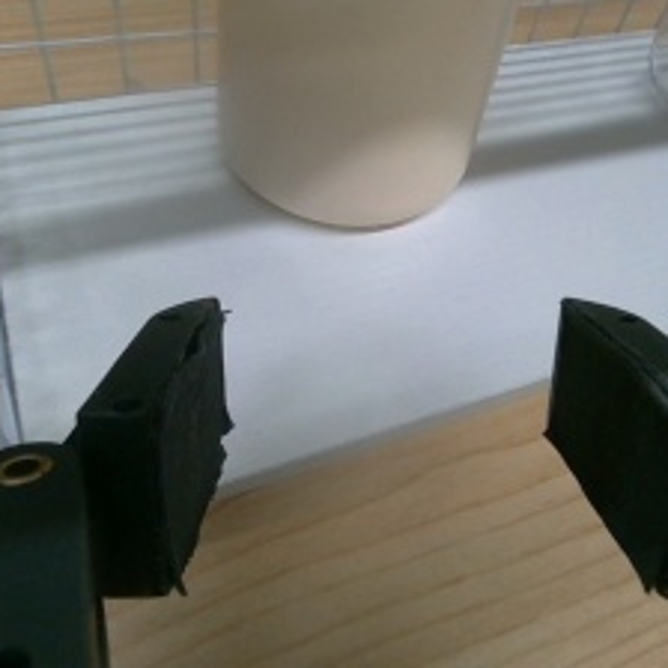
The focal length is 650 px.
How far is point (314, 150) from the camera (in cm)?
18.2
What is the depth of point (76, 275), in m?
0.183
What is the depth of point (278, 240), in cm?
20.0
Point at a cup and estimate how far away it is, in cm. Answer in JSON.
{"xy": [359, 79], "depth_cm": 16.4}
